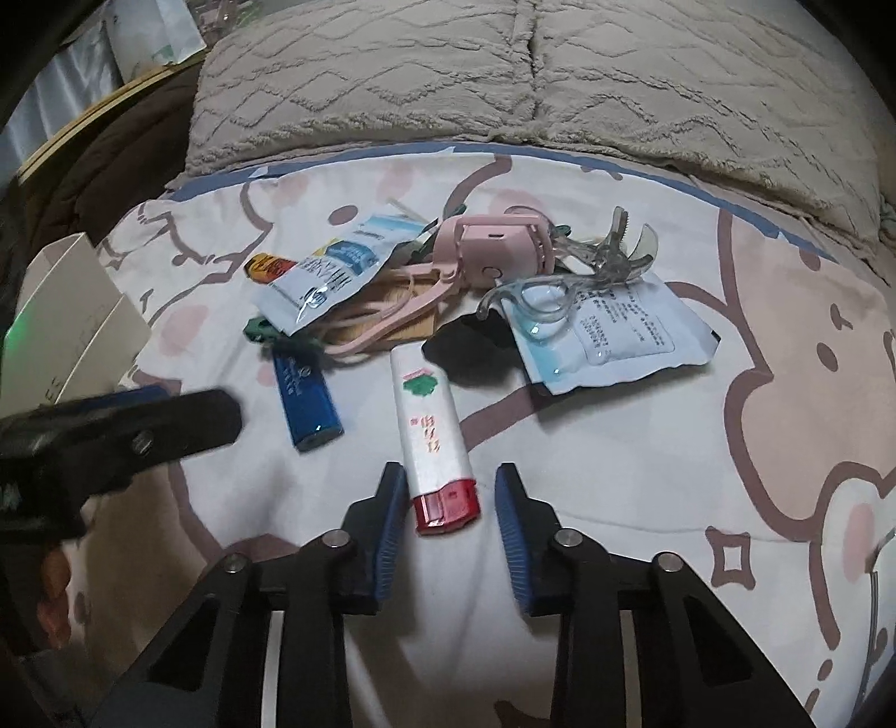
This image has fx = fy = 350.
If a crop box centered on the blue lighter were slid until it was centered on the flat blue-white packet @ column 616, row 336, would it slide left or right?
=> right
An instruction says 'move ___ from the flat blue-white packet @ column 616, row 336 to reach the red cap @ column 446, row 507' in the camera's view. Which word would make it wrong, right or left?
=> right
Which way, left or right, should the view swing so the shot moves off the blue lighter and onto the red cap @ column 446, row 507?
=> right
